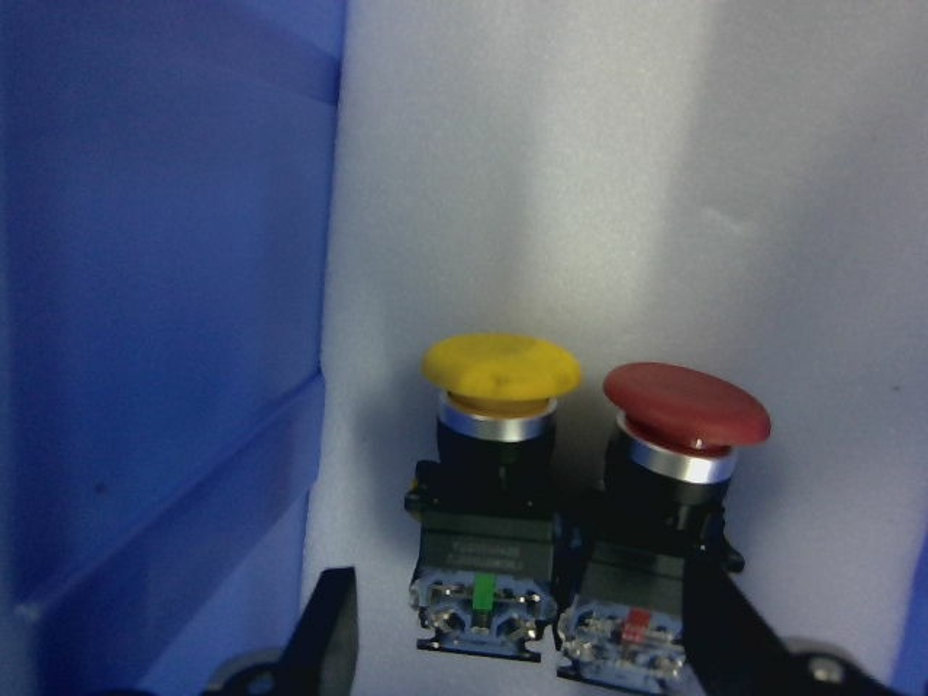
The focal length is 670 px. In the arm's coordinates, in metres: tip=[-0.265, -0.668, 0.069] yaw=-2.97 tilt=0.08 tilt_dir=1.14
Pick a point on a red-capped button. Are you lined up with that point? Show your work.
Red-capped button: at (677, 406)
Where the gripper would land: (516, 587)
Error right in the image ≈ 0.038 m
Error up in the image ≈ 0.043 m
Image right, in the arm's axes = (cos(yaw), sin(yaw)) = (cos(-2.97), sin(-2.97)) = (-0.985, -0.171)
Image up, in the arm's axes = (-sin(yaw), cos(yaw)) = (0.171, -0.985)
Move = error right × image right + error up × image up = 0.038 × (-0.985, -0.171) + 0.043 × (0.171, -0.985) = (-0.030, -0.049) m
New position = tip + move = (-0.265, -0.668) + (-0.030, -0.049) = (-0.295, -0.717) m
Length of the move = √((-0.030)² + (-0.049)²) = 0.057 m
Lined up (within 0.02 m)? 0.057 ≥ 0.02, so no
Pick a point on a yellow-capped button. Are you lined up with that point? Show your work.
Yellow-capped button: at (495, 373)
Where the gripper would land: (516, 587)
Error right in the image ≈ -0.004 m
Error up in the image ≈ 0.051 m
Image right, in the arm's axes = (cos(yaw), sin(yaw)) = (cos(-2.97), sin(-2.97)) = (-0.985, -0.171)
Image up, in the arm's axes = (-sin(yaw), cos(yaw)) = (0.171, -0.985)
Move = error right × image right + error up × image up = -0.004 × (-0.985, -0.171) + 0.051 × (0.171, -0.985) = (0.013, -0.050) m
New position = tip + move = (-0.265, -0.668) + (0.013, -0.050) = (-0.252, -0.718) m
Length of the move = √(0.013² + (-0.050)²) = 0.052 m
Lined up (within 0.02 m)? 0.052 ≥ 0.02, so no
